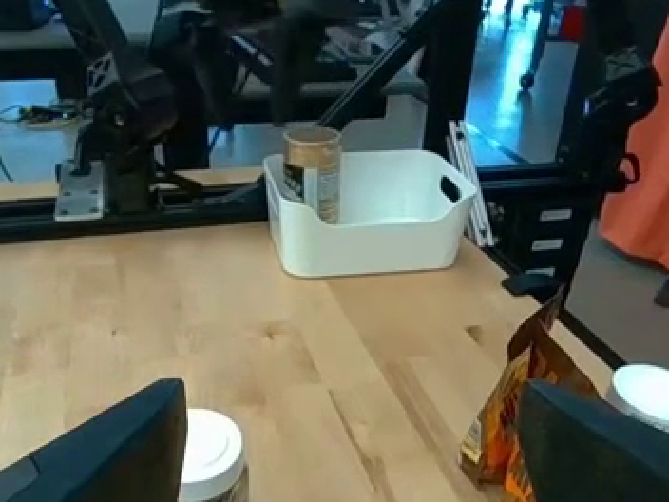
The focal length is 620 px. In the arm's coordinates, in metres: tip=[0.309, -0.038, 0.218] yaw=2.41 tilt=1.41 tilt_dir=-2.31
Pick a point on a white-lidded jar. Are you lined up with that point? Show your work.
White-lidded jar: at (656, 394)
Spot straight below the gripper: below the picture
Gap right in the picture ≈ 0.168 m
Gap up in the picture ≈ 0.157 m
Picture right, in the arm's axes = (cos(yaw), sin(yaw)) = (cos(2.41), sin(2.41)) = (-0.744, 0.668)
Picture up, in the arm's axes = (-sin(yaw), cos(yaw)) = (-0.668, -0.744)
Move = gap right × picture right + gap up × picture up = 0.168 × (-0.744, 0.668) + 0.157 × (-0.668, -0.744) = (-0.230, -0.005) m
Target = tip + move = (0.309, -0.038) + (-0.230, -0.005) = (0.079, -0.043) m
Length of the move = √((-0.230)² + (-0.005)²) = 0.230 m
Lined up (within 0.02 m)? 0.230 ≥ 0.02, so no
